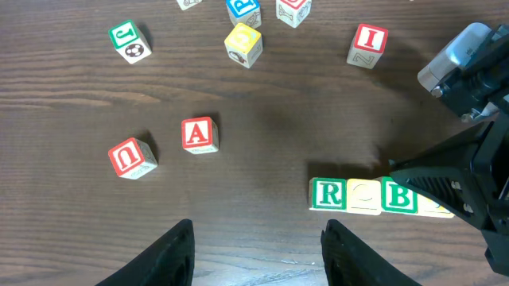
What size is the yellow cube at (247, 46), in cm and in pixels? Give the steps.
True size ~ 4.2 cm
Edge pixels: (228, 35), (260, 54)
Apparent size = sqrt((260 - 228)**2 + (54 - 35)**2) = 37 px
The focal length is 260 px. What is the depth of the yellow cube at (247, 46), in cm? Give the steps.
Distance = focal length * true size / apparent size = 260 * 4.2 / 37 = 29.5 cm
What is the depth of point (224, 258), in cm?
25.5
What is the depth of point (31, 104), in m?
0.312
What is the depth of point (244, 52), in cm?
27.1
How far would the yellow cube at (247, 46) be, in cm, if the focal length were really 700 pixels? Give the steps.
Distance = focal length * true size / apparent size = 700 * 4.2 / 37 = 79.5 cm
